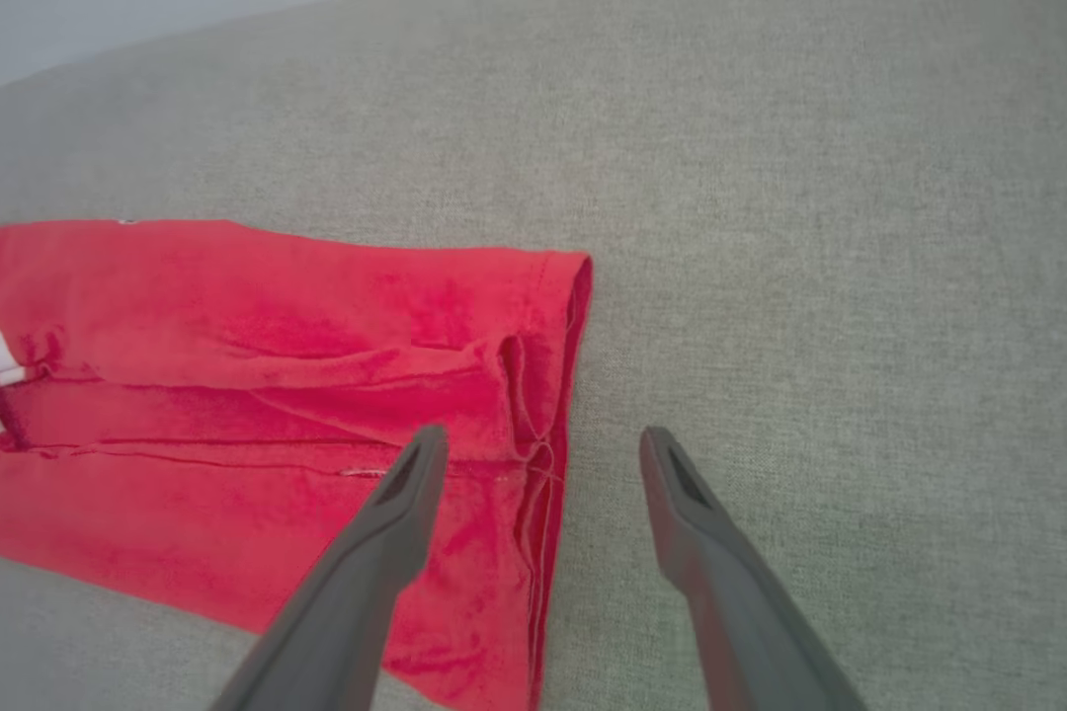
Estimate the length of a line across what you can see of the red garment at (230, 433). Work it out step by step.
Physical span ~ 15.7 cm
Edge pixels: (214, 618), (249, 228)
Span in pixels = sqrt((249 - 214)**2 + (618 - 228)**2) = 392 px
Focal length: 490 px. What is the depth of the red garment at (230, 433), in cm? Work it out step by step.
Distance from the camera = focal length * physical span / span in pixels = 490 * 15.7 / 392 = 19.6 cm
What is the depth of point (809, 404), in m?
0.153
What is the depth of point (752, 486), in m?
0.149
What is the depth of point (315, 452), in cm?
17.5
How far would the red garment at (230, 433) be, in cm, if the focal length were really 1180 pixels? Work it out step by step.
Distance from the camera = focal length * physical span / span in pixels = 1180 * 15.7 / 392 = 47.3 cm
